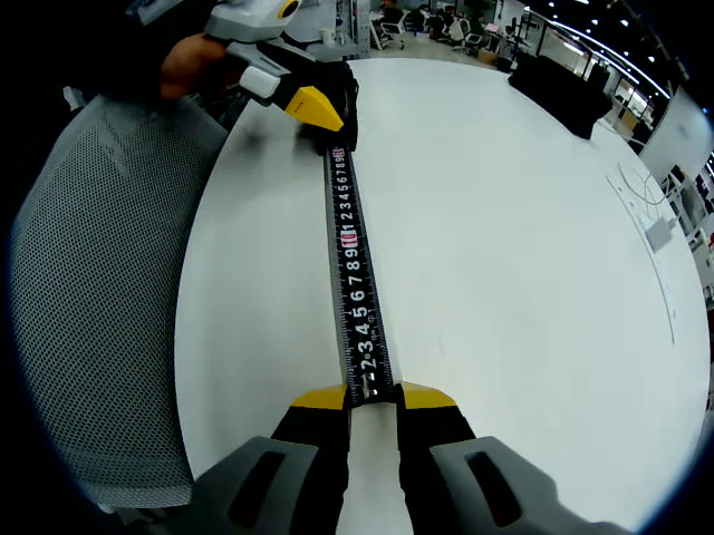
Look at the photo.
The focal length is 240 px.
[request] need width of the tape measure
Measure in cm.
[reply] 2.5 cm.
